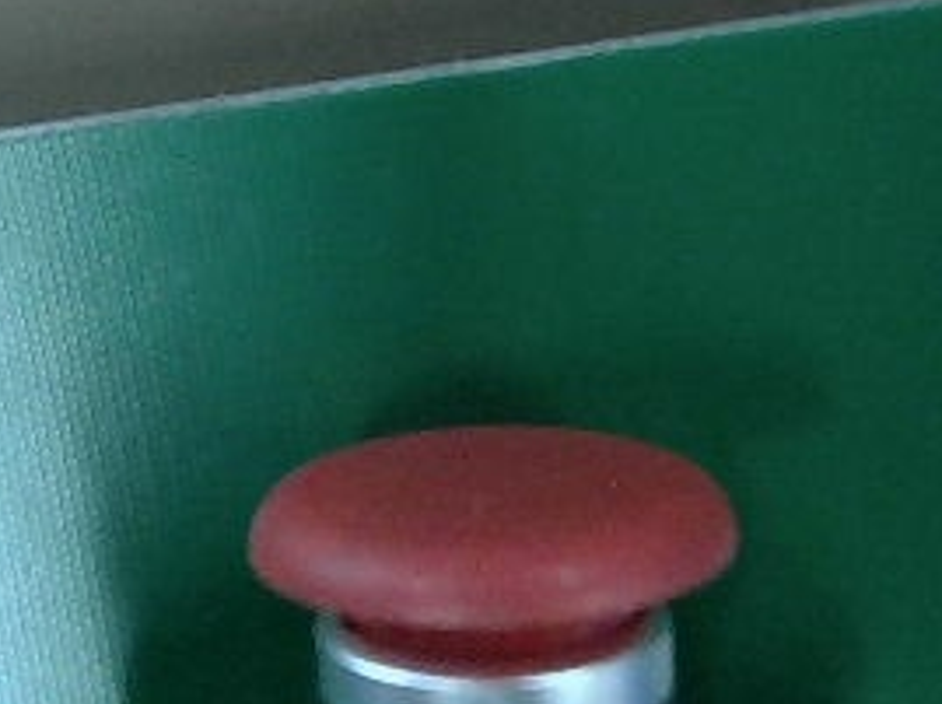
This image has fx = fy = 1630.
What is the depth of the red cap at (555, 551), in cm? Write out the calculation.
Physical size ~ 4.2 cm
Edge pixels: (250, 551), (733, 551)
Apparent size = 733 - 250 = 483 px
Depth = focal length * physical size / apparent size = 1630 * 4.2 / 483 = 14.2 cm
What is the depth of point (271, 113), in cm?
14.9
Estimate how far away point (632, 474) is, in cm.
14.1
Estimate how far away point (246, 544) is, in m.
0.155
